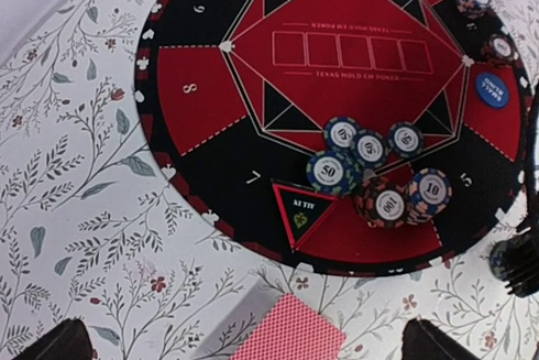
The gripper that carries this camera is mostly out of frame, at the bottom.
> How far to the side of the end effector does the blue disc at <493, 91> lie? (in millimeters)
Right: 291 millimeters.
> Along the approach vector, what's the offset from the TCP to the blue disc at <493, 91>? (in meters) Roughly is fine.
0.31 meters.
